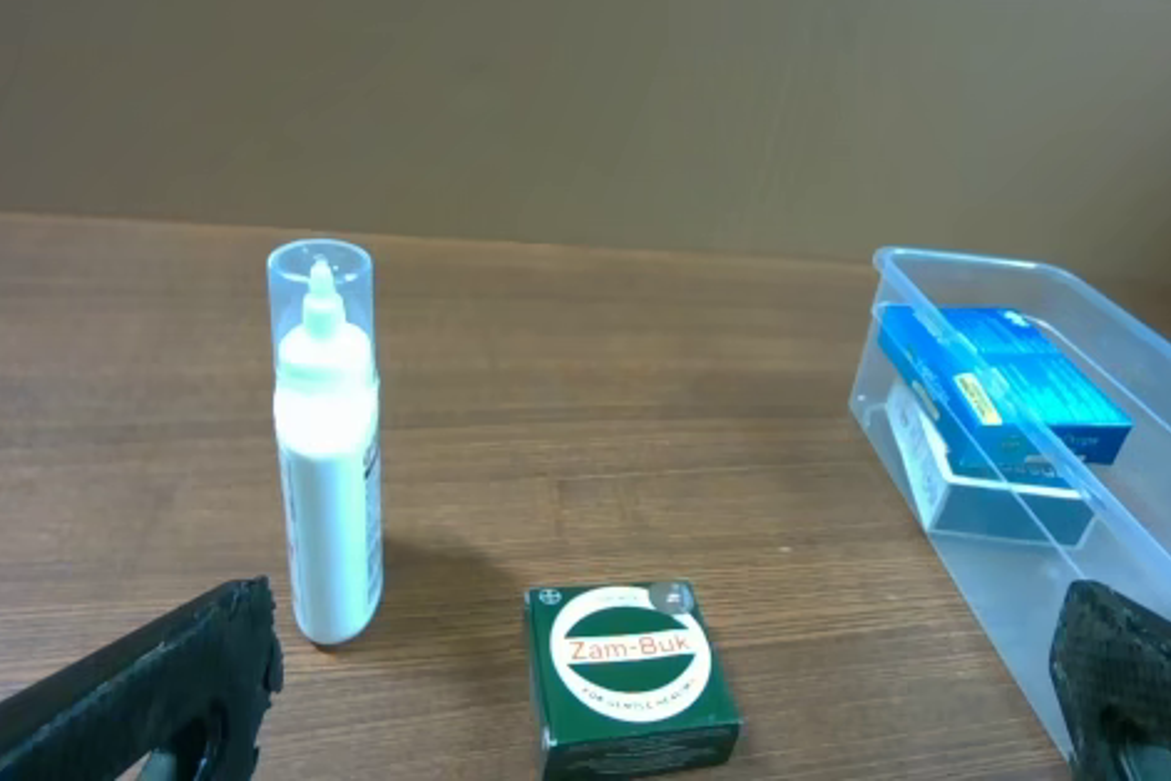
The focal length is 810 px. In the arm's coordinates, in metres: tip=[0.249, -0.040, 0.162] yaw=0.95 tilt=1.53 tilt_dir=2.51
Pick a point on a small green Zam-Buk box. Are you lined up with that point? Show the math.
Small green Zam-Buk box: at (637, 717)
Where the gripper would land if it went straight down: below the picture
Gap right in the picture: about 0.017 m
Gap up in the picture: about 0.100 m
Picture right, in the arm's axes = (cos(yaw), sin(yaw)) = (cos(0.95), sin(0.95)) = (0.582, 0.813)
Picture up, in the arm's axes = (-sin(yaw), cos(yaw)) = (-0.813, 0.582)
Move = gap right * picture right + gap up * picture up = 0.017 * (0.582, 0.813) + 0.100 * (-0.813, 0.582) = (-0.071, 0.072) m
Target = tip + move = (0.249, -0.040) + (-0.071, 0.072) = (0.178, 0.032) m
Distance to move = sqrt((-0.071)^2 + 0.072^2) = 0.101 m
Lined up (within 0.02 m)? 0.101 >= 0.02, so no
